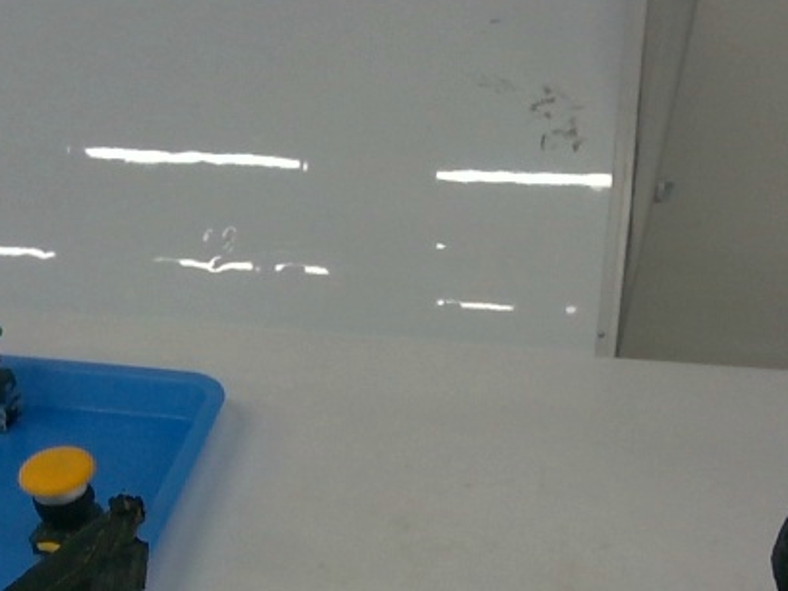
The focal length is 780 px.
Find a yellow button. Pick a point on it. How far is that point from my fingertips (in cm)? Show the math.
Where the fingertips would meet: pixel (457, 532), depth ≈ 10.1 cm
Yellow button: pixel (60, 470), depth ≈ 41.7 cm
Forward = object depth - fingertip depth = 41.7 - 10.1 = 31.6 cm
Right of the fingertips ≈ -18.6 cm
Down from the fingertips ≈ 3.8 cm
Total distance = √(forward² + right² + down²) = √(31.6² + (-18.6)² + 3.8²) = 36.9 cm
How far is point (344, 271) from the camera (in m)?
0.74
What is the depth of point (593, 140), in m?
0.71
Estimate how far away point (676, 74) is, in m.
0.65
